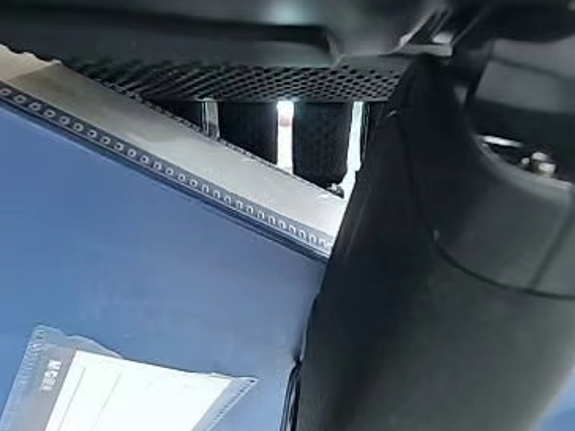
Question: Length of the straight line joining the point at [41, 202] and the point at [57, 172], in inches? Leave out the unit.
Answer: 0.3

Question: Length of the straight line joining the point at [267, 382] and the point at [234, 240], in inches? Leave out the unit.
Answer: 1.9

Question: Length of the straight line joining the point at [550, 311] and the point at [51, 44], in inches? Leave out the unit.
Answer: 2.8

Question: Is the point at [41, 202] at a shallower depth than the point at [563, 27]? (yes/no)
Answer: No.

